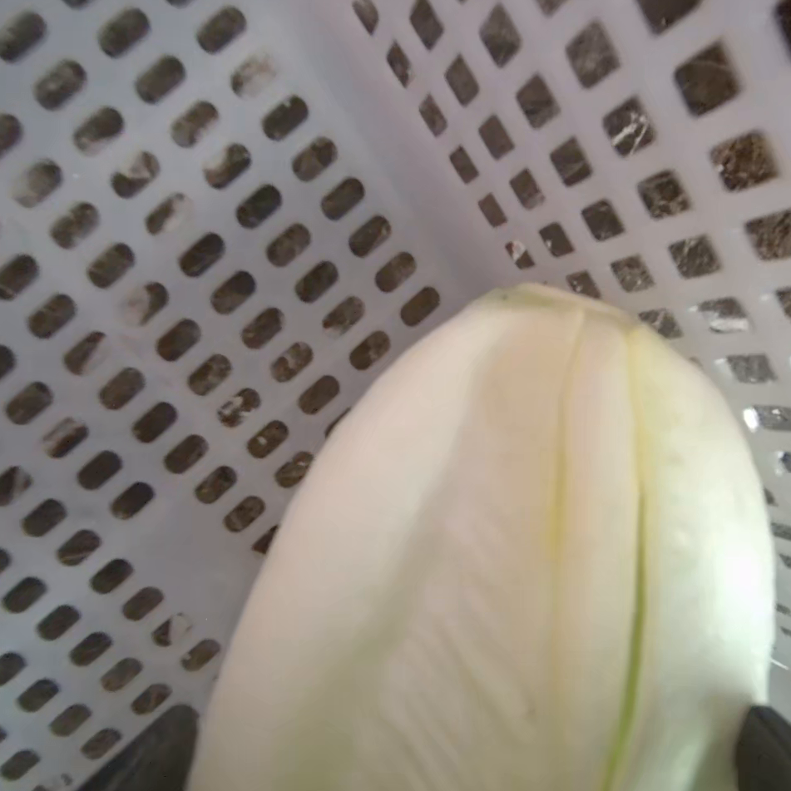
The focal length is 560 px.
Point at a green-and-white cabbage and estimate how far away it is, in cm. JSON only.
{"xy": [587, 594], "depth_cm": 7.3}
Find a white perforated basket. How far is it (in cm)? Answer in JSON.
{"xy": [105, 178], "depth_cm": 11.5}
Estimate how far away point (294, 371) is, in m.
0.133
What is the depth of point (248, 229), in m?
0.124
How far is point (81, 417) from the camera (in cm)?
12.4
